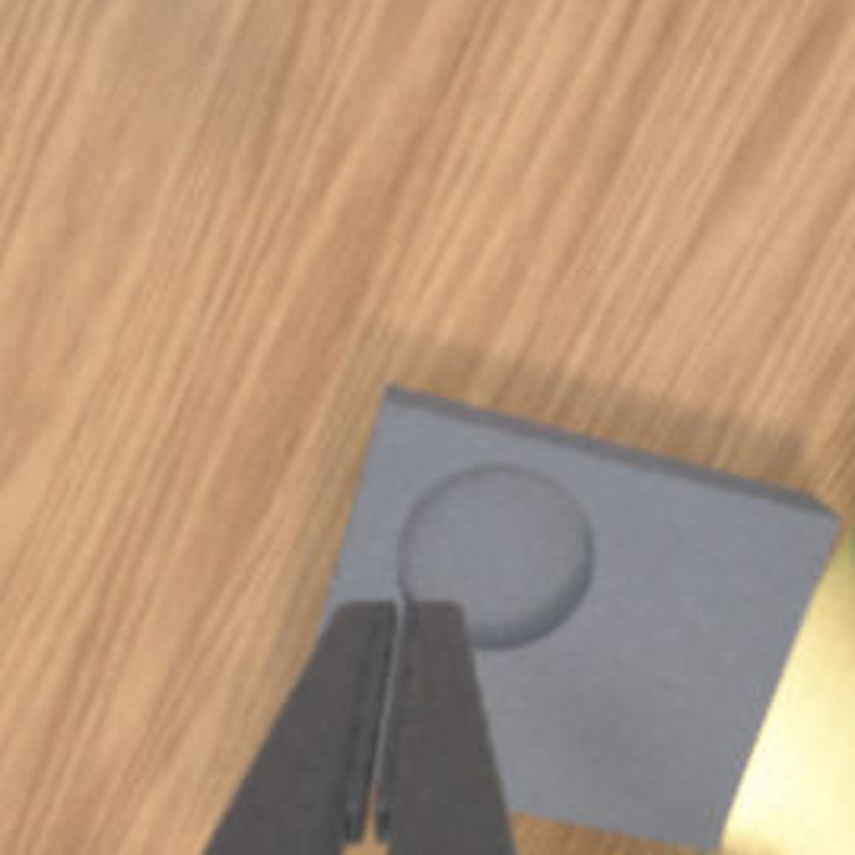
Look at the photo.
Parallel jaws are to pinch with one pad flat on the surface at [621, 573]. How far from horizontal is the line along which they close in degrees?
roughly 90°
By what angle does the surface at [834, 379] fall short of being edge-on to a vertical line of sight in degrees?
roughly 90°
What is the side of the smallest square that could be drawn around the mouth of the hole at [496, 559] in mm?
roughly 37 mm
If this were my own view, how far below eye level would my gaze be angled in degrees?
roughly 74°
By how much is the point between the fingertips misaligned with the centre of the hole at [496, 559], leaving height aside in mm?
roughly 21 mm
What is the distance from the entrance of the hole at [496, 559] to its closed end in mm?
roughly 4 mm
